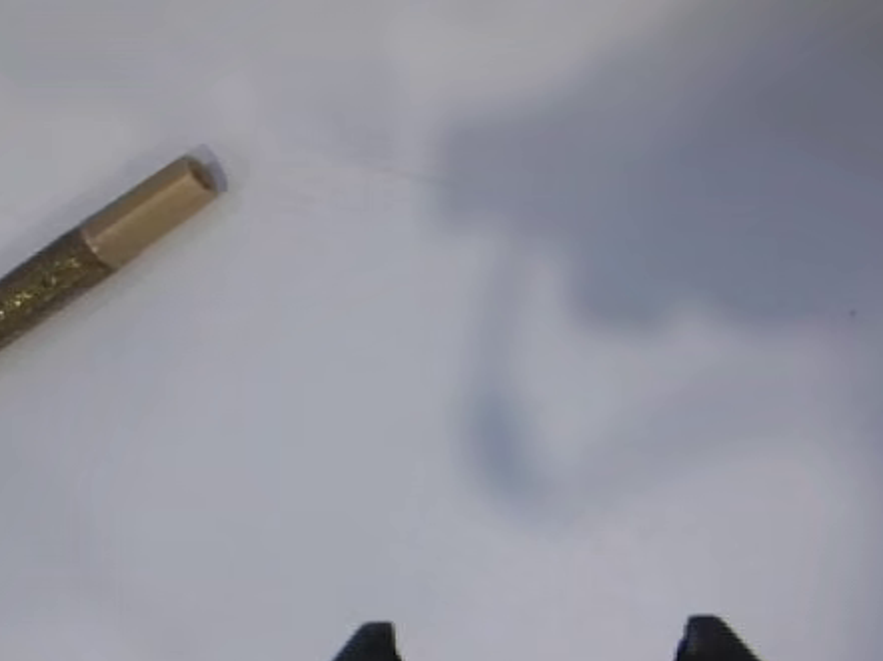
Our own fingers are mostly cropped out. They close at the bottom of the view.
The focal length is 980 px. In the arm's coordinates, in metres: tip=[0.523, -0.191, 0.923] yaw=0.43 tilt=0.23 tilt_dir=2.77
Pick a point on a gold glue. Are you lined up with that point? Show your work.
Gold glue: at (46, 278)
Spot straight below the gripper: (604, 409)
Error right in the image ≈ -0.138 m
Error up in the image ≈ 0.032 m
Image right, in the arm's axes = (cos(yaw), sin(yaw)) = (cos(0.43), sin(0.43)) = (0.909, 0.417)
Image up, in the arm's axes = (-sin(yaw), cos(yaw)) = (-0.417, 0.909)
Move = error right * image right + error up * image up = -0.138 * (0.909, 0.417) + 0.032 * (-0.417, 0.909) = (-0.139, -0.028) m
New position = tip + move = (0.523, -0.191) + (-0.139, -0.028) = (0.384, -0.219) m
Distance to move = sqrt((-0.139)^2 + (-0.028)^2) = 0.142 m
Lined up (within 0.02 m)? 0.142 >= 0.02, so no
